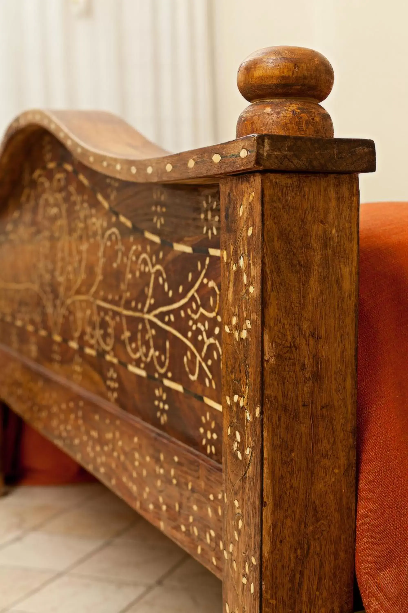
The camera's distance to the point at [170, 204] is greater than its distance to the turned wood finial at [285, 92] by 17.3 cm.
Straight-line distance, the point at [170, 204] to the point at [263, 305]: 23.8 cm.
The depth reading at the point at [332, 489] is 95.4 cm.
